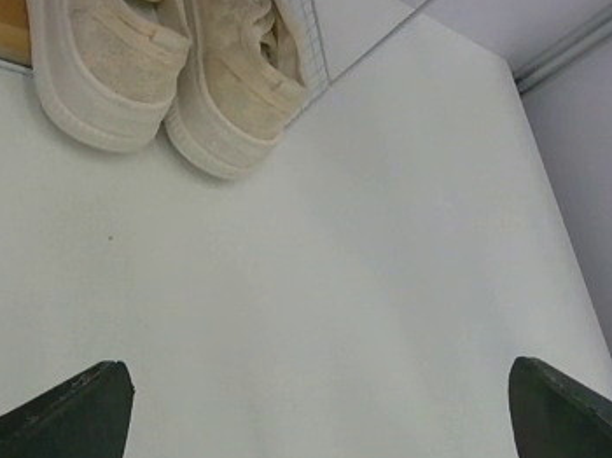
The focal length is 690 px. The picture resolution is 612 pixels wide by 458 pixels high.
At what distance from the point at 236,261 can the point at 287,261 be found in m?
0.049

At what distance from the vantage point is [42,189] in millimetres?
413

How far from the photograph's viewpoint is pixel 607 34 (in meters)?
0.947

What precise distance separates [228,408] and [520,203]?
0.527 metres

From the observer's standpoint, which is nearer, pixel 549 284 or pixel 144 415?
pixel 144 415

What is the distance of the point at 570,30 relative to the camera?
3.193 feet

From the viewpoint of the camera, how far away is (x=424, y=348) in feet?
1.910

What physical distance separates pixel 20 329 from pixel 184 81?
0.199 m

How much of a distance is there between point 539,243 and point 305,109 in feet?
1.285

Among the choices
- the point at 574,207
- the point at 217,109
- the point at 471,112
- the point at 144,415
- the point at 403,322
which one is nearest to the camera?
the point at 144,415

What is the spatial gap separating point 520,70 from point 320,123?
51.6 centimetres

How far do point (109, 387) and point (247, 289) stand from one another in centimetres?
35.1

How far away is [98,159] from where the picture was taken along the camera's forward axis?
17.73 inches

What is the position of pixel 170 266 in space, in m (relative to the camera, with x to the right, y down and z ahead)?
(-0.089, 0.025, 0.448)

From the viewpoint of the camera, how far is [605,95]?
3.098ft

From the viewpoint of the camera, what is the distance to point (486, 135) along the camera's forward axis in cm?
84.9

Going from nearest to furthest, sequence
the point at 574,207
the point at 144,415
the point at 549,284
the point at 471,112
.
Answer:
1. the point at 144,415
2. the point at 549,284
3. the point at 471,112
4. the point at 574,207

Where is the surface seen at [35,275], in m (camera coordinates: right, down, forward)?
(-0.152, 0.027, 0.385)

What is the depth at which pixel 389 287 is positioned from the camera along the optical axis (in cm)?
58.8

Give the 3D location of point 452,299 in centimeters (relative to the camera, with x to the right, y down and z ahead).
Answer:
(13.8, 6.8, 64.4)

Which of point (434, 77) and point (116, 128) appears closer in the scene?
point (116, 128)

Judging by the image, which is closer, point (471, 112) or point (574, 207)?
point (471, 112)

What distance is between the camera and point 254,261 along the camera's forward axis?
0.499 meters
